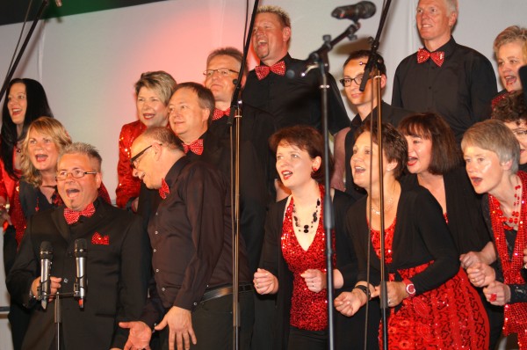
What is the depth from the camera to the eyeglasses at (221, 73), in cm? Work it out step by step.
Edges: (203, 72), (239, 71)
Physical size parallel to the image plane ≈ 15.7 cm
Size in pixels = sqrt((239 - 203)^2 + (72 - 71)^2) = 36 px
Focal length ≈ 1850 px
Depth = focal length * physical size / size in pixels = 1850 * 15.7 / 36 = 806.8 cm
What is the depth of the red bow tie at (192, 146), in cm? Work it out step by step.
Edges: (183, 145), (203, 146)
Physical size parallel to the image plane ≈ 8.8 cm
Size in pixels = sqrt((203 - 183)^2 + (146 - 145)^2) = 20 px
Depth = focal length * physical size / size in pixels = 1850 * 8.8 / 20 = 814.0 cm
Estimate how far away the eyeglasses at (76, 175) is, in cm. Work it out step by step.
Edges: (56, 178), (97, 172)
Physical size parallel to the image plane ≈ 15.7 cm
Size in pixels = sqrt((97 - 56)^2 + (178 - 172)^2) = 41 px
Depth = focal length * physical size / size in pixels = 1850 * 15.7 / 41 = 708.4 cm
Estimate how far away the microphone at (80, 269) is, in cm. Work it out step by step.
Edges: (80, 239), (80, 308)
Physical size parallel to the image plane ≈ 25.2 cm
Size in pixels = 308 - 239 = 69 px
Depth = focal length * physical size / size in pixels = 1850 * 25.2 / 69 = 675.7 cm
